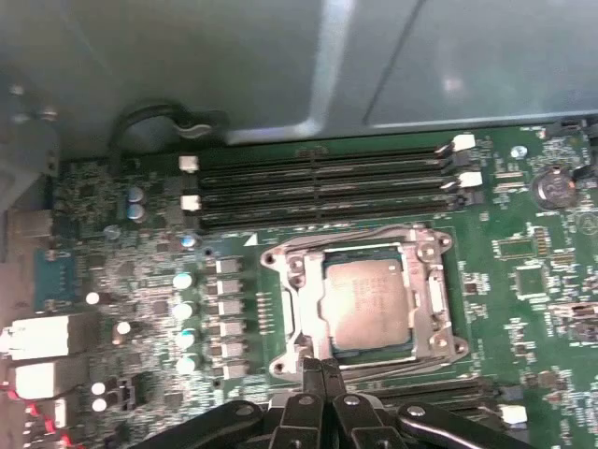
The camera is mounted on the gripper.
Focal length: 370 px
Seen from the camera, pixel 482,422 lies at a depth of 18.2cm.
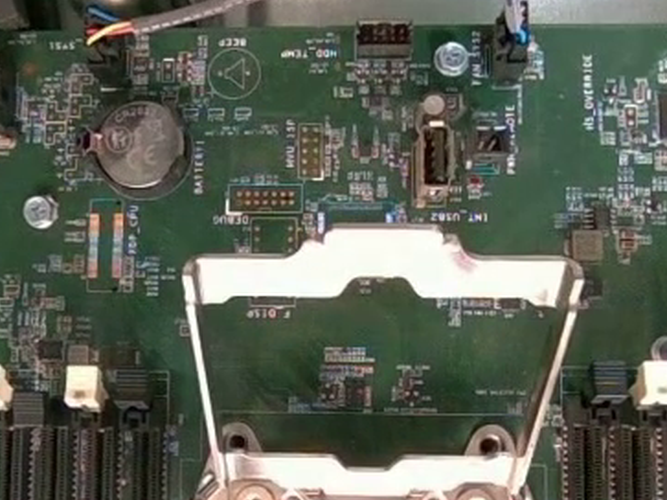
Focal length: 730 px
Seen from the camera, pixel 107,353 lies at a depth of 16.0cm.
